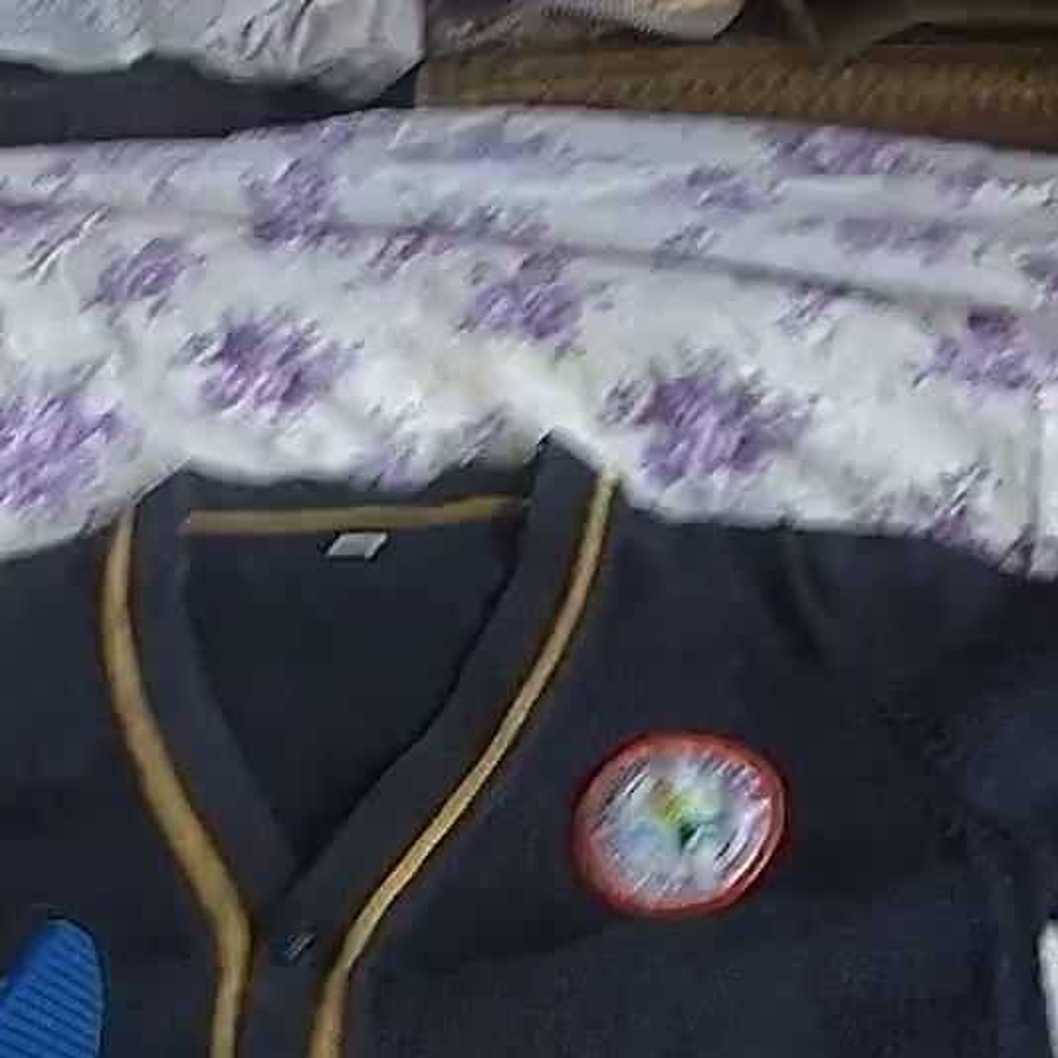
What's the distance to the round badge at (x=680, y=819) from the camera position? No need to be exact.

31 cm

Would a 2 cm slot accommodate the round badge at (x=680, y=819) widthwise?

no

